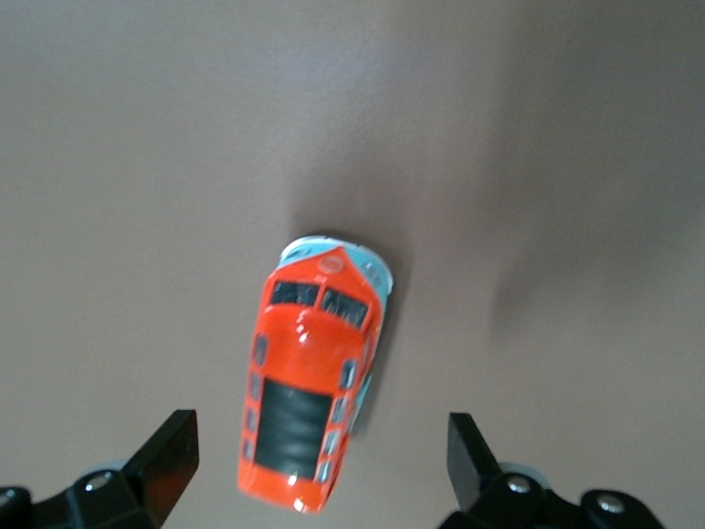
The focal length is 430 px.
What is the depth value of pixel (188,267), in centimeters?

22 centimeters.

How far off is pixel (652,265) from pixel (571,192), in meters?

0.05 meters.

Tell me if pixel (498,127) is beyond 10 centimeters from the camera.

Yes.

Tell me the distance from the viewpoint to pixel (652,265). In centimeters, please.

18 centimeters.

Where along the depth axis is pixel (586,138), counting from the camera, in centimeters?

16 centimeters.

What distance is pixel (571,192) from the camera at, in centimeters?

17 centimeters.

